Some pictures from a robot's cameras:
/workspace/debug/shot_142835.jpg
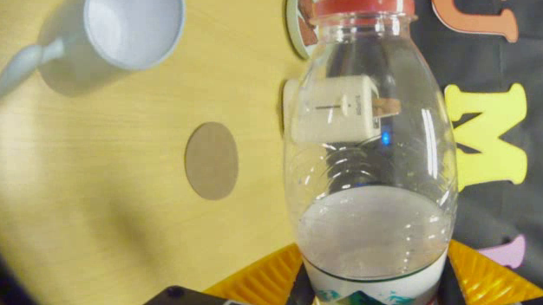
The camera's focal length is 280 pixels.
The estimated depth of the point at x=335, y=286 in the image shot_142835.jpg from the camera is 10.0 centimeters.
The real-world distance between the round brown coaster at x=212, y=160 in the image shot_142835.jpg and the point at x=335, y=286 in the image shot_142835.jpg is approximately 27.0 centimeters.
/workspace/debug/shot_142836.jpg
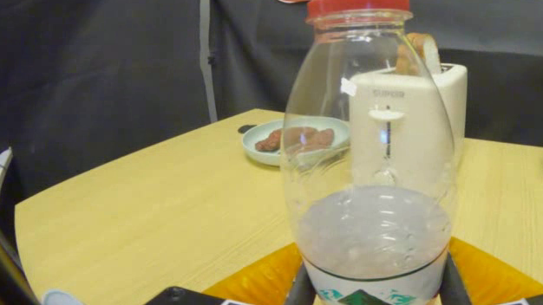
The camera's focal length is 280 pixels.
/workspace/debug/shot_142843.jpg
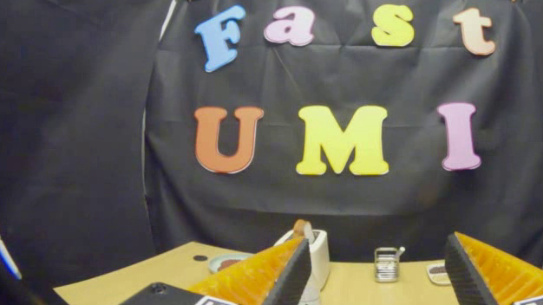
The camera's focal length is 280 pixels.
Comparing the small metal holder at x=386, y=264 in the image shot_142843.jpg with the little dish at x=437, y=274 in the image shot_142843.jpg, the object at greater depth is the small metal holder.
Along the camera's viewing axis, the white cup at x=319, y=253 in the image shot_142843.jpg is 71.2 centimeters out.
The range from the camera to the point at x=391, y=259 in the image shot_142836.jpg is 8.6 centimeters.
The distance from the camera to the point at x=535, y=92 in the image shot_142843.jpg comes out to 77.6 centimeters.
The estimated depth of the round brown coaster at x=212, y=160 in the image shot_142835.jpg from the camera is 34.8 centimeters.
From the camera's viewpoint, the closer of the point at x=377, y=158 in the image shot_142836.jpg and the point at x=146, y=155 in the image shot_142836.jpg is the point at x=377, y=158 in the image shot_142836.jpg.
